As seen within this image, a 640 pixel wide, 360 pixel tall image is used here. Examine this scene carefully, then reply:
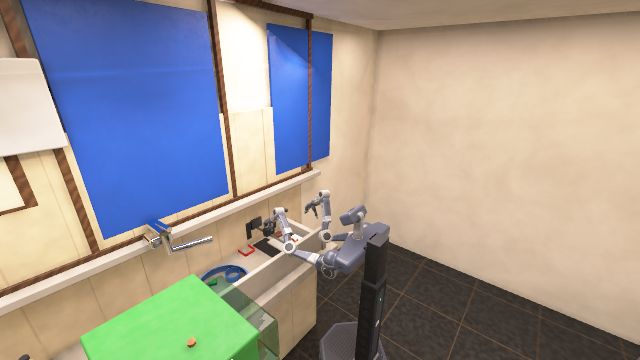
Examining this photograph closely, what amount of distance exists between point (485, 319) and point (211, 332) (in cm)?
277.3

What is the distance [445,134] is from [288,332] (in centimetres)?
252.6

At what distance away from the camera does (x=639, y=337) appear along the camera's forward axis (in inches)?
95.98

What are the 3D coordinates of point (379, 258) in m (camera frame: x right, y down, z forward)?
(0.357, 0.471, 1.618)

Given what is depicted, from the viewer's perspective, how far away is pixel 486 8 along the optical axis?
1.924 meters

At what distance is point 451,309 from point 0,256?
10.970ft

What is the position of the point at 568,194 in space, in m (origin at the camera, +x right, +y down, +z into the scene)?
(2.267, 0.132, 2.459)

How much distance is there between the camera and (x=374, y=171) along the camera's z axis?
12.075ft

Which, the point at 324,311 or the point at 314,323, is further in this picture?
the point at 324,311

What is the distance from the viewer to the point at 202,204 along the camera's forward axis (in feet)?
6.089

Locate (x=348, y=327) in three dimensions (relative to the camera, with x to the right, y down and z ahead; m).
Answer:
(0.243, 1.258, 2.299)

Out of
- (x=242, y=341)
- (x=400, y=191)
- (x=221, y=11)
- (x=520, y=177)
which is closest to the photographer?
(x=242, y=341)

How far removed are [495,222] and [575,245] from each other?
65.1 centimetres

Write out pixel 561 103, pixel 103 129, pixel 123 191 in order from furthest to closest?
pixel 561 103
pixel 123 191
pixel 103 129

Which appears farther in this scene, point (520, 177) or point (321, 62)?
point (520, 177)

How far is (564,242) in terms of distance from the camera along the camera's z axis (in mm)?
2581

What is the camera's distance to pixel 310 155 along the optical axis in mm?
2630

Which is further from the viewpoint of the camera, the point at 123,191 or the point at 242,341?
the point at 123,191

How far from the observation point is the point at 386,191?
143.83 inches

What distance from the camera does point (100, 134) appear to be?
1320mm

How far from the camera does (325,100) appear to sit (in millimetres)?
2610

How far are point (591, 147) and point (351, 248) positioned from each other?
230.2cm

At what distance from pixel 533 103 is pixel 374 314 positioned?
231.4 centimetres
